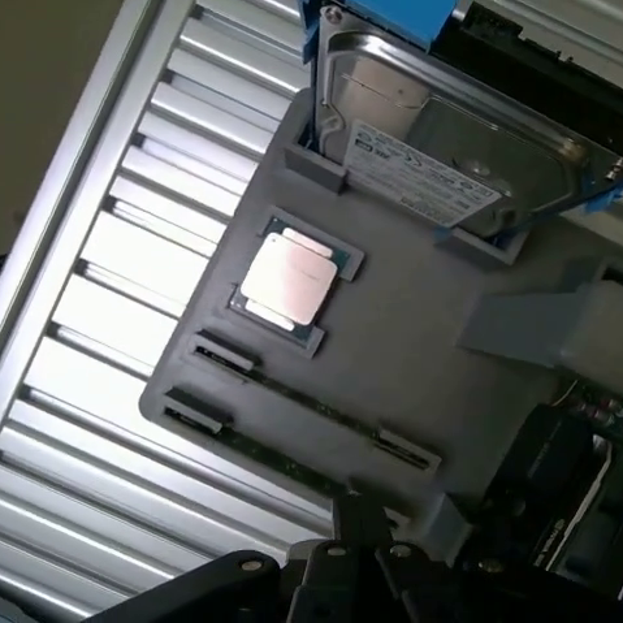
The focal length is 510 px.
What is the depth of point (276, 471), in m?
0.26
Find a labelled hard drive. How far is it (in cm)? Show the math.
Location: (483, 132)
Edge pixels: (319, 47), (614, 190)
Size in the image = sqrt((614 - 319)**2 + (190 - 47)**2) = 328 px
Physical size ~ 10.1 cm
Distance = focal length * physical size / size in the image = 510 * 10.1 / 328 = 15.7 cm
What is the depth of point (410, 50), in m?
0.14
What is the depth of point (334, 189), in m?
0.28
